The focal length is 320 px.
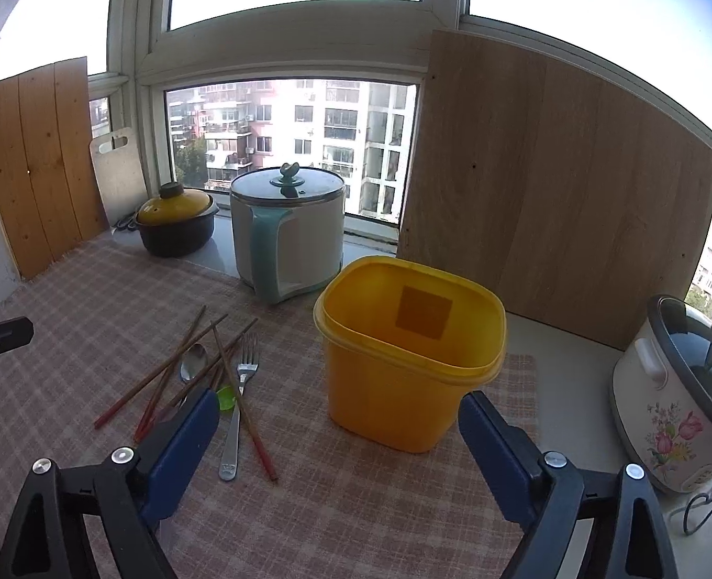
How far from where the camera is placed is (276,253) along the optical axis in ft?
1.219

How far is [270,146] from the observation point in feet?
2.099

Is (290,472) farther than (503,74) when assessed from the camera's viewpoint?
No

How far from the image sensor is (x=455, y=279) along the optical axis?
0.931 ft

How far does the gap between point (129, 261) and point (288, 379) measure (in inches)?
16.57

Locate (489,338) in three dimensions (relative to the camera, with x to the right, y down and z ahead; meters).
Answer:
(0.115, 0.041, 0.258)

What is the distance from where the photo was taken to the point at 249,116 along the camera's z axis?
61.0 cm

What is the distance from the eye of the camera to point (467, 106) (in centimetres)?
38.9

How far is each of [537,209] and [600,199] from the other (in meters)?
0.110

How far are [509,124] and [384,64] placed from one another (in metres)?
0.221

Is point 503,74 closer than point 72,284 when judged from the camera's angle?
Yes

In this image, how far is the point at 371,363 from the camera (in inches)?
8.54

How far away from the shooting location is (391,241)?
623mm

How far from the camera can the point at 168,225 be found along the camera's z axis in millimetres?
477

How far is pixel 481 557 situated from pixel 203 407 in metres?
0.270

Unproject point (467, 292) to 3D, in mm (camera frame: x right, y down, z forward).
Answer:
(102, 2, 281)

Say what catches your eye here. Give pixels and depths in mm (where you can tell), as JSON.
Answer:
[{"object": "chopsticks", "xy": [162, 381], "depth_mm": 309}, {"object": "empty yellow container", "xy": [408, 354], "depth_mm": 200}, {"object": "flowered rice cooker", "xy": [686, 396]}]
